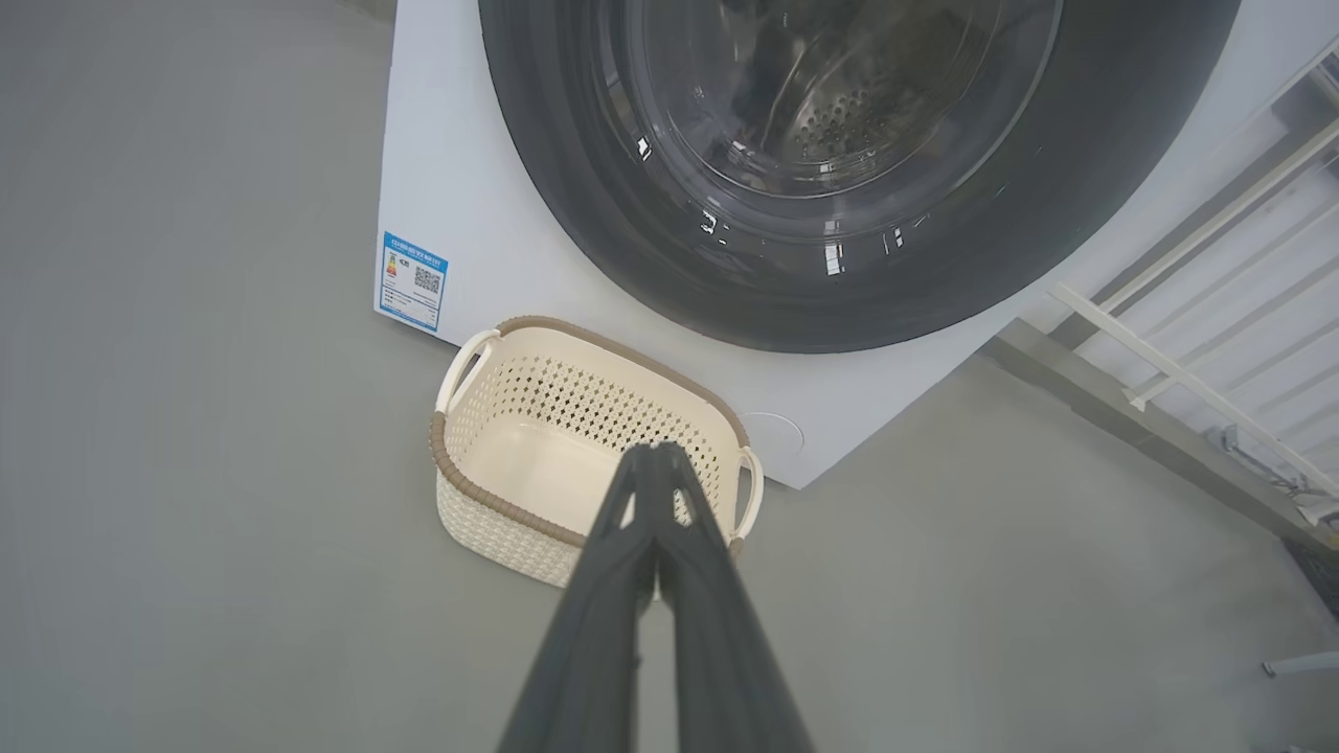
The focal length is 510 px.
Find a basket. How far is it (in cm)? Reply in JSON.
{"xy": [560, 398], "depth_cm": 55.7}
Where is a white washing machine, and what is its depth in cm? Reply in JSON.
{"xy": [783, 186], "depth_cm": 42.5}
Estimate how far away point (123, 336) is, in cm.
43.5
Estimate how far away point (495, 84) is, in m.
0.358
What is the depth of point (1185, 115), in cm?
29.9
